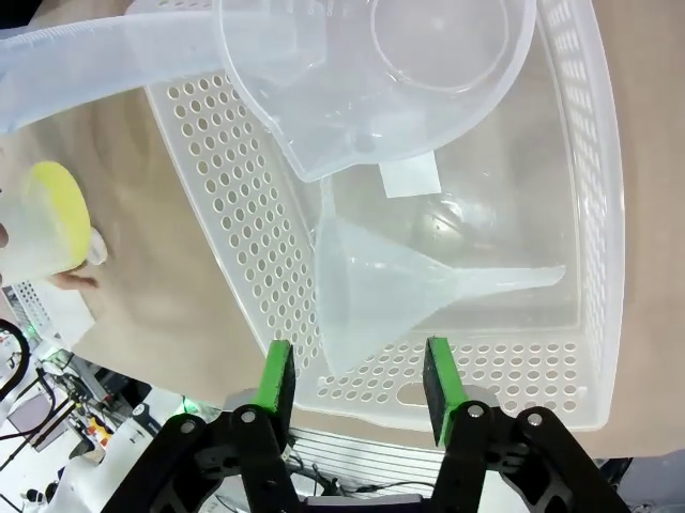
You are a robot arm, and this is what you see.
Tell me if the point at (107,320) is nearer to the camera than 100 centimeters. Yes.
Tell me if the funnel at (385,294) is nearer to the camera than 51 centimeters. Yes.
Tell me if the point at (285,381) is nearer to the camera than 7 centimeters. No.
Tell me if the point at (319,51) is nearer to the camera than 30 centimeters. Yes.
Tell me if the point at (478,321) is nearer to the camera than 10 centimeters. No.
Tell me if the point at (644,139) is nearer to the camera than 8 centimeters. No.
